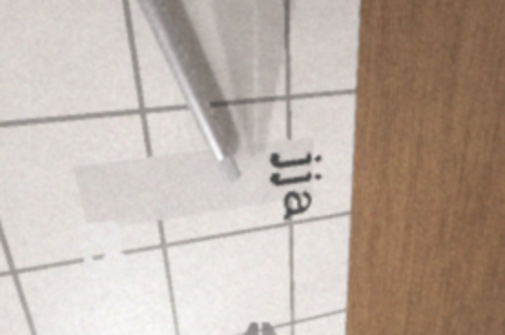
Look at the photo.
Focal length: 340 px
Question: Which way should the end effector shift to line up with the point at x=279, y=292, left or right?
Answer: right

Question: Which way should the end effector shift to line up with the point at x=0, y=175, left or right?
Answer: left

Question: What's the along-axis gap between the gripper tips and the point at x=279, y=292? Round it.
Answer: 4 centimeters

